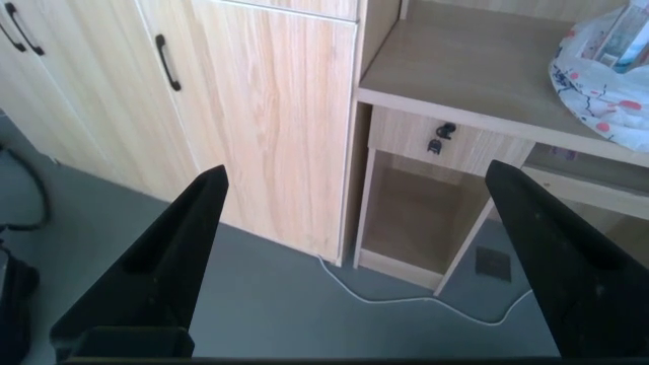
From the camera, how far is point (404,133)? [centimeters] about 63.8 centimeters
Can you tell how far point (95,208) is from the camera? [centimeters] about 122.5 centimeters
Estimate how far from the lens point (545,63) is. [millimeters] about 658 millimeters
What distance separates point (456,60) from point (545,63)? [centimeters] about 17.5 centimeters
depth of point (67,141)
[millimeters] about 1097 millimeters
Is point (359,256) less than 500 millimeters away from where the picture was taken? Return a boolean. false
